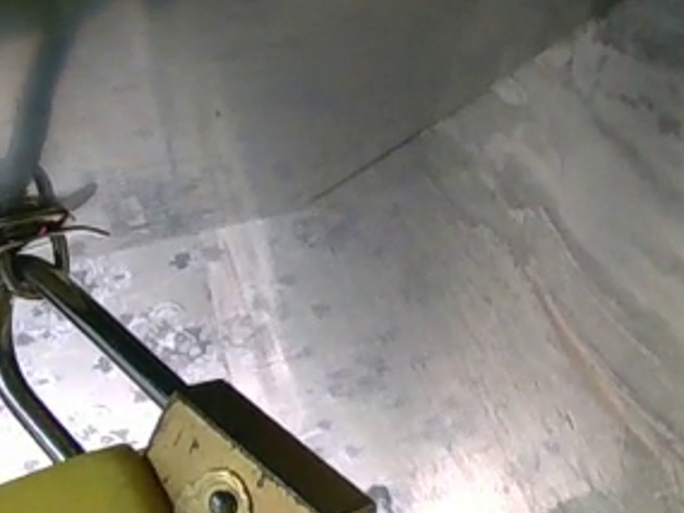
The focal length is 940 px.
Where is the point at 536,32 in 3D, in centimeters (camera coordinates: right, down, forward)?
(1.8, -2.0, 8.5)

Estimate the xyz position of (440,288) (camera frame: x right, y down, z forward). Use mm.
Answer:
(15, 5, 144)

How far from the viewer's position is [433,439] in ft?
0.552

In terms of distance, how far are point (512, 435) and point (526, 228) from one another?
1.36 inches

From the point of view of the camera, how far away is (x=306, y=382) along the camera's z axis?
0.306 meters

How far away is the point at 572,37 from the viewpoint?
0.087 meters

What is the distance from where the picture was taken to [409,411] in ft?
0.594

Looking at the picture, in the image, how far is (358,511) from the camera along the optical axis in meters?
0.093

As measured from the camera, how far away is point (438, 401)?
16.1 centimetres

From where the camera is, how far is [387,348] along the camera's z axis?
0.613ft

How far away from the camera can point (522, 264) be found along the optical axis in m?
0.111

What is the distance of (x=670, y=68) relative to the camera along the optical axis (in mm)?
73

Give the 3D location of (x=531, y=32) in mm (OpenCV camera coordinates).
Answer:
(17, -20, 85)
